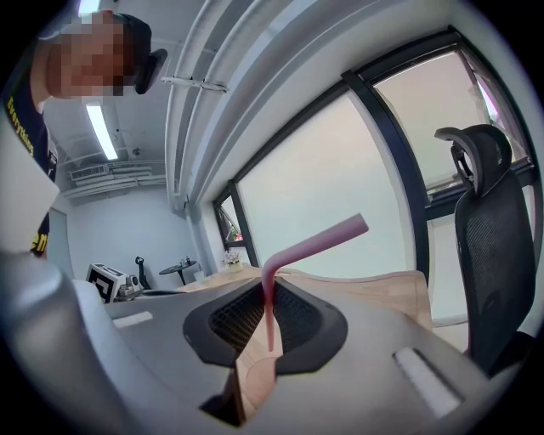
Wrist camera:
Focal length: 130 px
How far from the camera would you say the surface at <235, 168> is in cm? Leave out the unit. 145
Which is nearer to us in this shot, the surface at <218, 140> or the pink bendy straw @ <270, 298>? pink bendy straw @ <270, 298>
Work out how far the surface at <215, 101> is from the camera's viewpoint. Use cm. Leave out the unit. 70
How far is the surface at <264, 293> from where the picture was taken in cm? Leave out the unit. 10
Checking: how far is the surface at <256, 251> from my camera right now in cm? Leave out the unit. 169
